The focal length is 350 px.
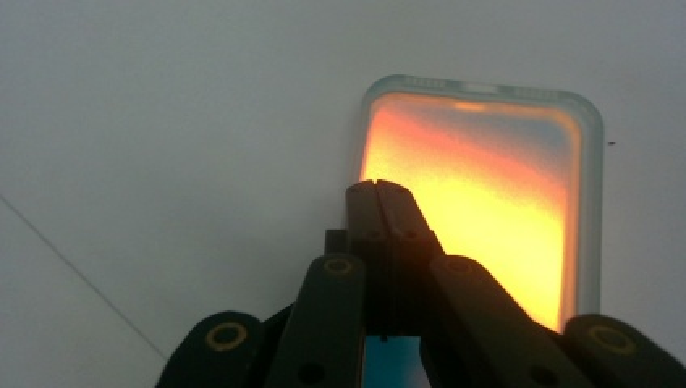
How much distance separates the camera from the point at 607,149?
0.382 ft

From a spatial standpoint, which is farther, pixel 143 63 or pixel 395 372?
pixel 143 63

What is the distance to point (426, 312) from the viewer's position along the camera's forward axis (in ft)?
0.24

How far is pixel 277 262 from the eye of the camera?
116 mm

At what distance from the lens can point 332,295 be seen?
0.06m

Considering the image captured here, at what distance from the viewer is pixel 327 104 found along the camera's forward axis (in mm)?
128

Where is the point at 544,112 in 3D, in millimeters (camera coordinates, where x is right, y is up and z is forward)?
(70, 28, 121)

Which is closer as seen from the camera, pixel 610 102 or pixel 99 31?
pixel 610 102

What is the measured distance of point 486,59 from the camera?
12.7 centimetres

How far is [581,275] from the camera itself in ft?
0.35

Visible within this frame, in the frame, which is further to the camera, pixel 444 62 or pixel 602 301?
pixel 444 62

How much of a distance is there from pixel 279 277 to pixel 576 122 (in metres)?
0.11

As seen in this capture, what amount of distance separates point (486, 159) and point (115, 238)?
5.16 inches

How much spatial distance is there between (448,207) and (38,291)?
14.3 centimetres

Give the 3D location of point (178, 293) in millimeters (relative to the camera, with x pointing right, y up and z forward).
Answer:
(-54, -33, 117)

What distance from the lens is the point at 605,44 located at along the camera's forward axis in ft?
0.41

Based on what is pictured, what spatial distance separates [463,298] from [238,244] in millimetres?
80

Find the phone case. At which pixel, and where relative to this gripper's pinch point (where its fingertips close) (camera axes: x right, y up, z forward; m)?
(503, 180), offset (0.045, 0.011, 0.004)
